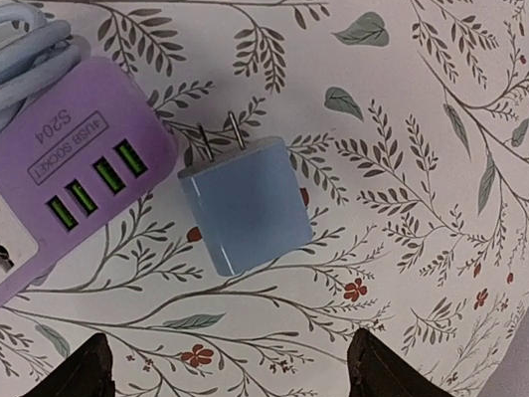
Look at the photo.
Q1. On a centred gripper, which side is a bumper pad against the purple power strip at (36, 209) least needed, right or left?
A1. right

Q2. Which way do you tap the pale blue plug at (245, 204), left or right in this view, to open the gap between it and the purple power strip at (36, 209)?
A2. right

